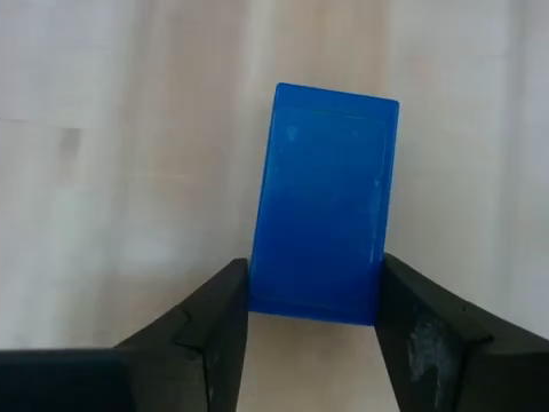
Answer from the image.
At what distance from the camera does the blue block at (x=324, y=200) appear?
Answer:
Roughly 4 inches.
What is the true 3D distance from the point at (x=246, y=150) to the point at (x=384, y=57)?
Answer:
I get 2 inches.
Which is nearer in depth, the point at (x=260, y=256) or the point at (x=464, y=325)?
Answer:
The point at (x=464, y=325) sits closer.
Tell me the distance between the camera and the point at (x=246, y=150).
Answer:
5 inches, roughly.
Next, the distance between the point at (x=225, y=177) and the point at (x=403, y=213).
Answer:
About 2 inches.
